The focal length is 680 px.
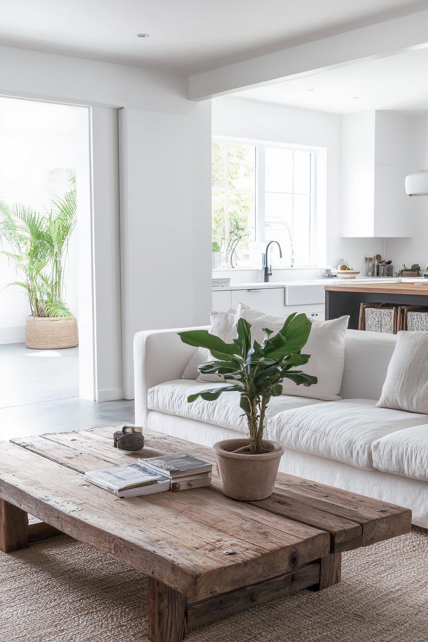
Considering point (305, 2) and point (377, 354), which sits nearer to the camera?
point (377, 354)

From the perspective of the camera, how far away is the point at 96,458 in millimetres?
2529

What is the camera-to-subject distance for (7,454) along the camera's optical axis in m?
2.64

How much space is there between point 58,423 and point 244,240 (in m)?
3.58

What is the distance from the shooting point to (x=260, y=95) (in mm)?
7004

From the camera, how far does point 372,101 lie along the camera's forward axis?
24.1ft

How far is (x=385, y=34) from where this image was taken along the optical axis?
172 inches

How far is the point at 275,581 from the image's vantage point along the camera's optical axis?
7.20 feet

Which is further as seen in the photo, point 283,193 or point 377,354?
point 283,193

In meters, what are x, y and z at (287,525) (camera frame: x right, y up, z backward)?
(0.20, -0.56, -1.87)

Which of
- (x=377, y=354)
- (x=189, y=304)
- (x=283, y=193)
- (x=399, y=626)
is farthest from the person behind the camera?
(x=283, y=193)

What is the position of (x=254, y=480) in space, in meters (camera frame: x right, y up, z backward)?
(0.12, -0.48, -2.04)

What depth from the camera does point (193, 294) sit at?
606 centimetres

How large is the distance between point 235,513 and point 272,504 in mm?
142

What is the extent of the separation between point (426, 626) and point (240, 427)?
4.64 feet

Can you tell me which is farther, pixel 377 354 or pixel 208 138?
pixel 208 138

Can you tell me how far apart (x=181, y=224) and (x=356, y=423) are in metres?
3.39

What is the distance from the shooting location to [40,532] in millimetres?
2730

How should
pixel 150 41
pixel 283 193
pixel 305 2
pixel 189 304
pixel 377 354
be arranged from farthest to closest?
pixel 283 193 → pixel 189 304 → pixel 150 41 → pixel 305 2 → pixel 377 354

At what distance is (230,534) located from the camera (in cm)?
180

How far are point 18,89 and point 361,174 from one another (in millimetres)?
4393

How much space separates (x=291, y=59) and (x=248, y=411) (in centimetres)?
366

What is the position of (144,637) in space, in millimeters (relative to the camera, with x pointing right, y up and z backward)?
(-202, -919, -1981)
